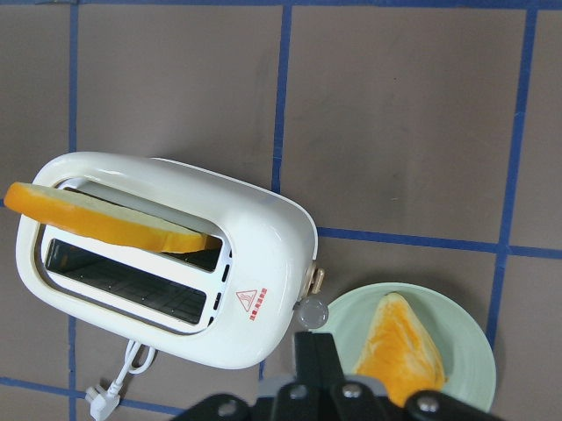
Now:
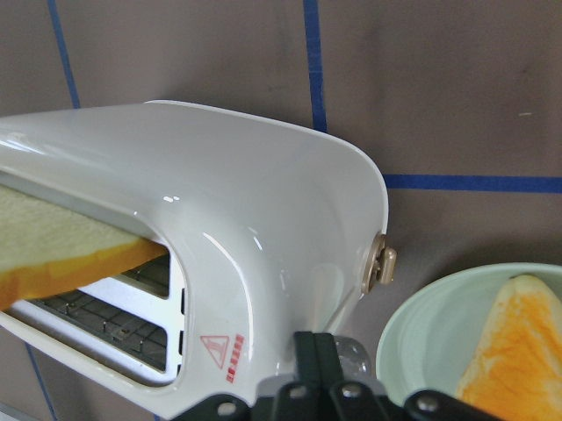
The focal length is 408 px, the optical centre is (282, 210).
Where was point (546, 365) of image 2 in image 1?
[405, 343]
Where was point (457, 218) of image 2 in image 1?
[356, 257]
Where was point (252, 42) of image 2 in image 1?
[236, 133]
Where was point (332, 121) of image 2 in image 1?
[284, 189]
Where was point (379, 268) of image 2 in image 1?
[313, 282]
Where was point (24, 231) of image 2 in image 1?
[145, 218]
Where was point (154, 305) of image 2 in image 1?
[200, 277]
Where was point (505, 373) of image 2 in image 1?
[383, 351]
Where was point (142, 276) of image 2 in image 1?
[188, 262]
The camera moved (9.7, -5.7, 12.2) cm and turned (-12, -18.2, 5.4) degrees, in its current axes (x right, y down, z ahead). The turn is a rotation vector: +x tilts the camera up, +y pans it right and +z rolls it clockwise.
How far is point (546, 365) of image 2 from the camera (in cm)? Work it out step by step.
In image 1: (405, 343)
Lens distortion: small
With the camera's turn undone = (405, 343) rotated by (12, 18.2, -5.4) degrees = (568, 247)
Parallax in y = 247 − 365 = -118 px
Pixels from centre = 247 − 210 = 37 px
Depth = (focal length × move down − pixels from centre × move ahead) ÷ parallax = (408 × (-5.7) − 37 × 12.2) ÷ (-118) = (-2325.6 − 451.4) ÷ (-118) = -2777 ÷ (-118) = 23.5 cm
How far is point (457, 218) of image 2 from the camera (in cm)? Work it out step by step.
In image 1: (356, 257)
Lens distortion: small
With the camera's turn undone = (356, 257) rotated by (12, 18.2, -5.4) degrees = (504, 156)
Parallax in y = 156 − 218 = -62 px
Pixels from centre = 156 − 210 = -54 px
Depth = (focal length × move down − pixels from centre × move ahead) ÷ parallax = (408 × (-5.7) − (-54) × 12.2) ÷ (-62) = (-2325.6 − (-658.8)) ÷ (-62) = -1666.8 ÷ (-62) = 26.9 cm
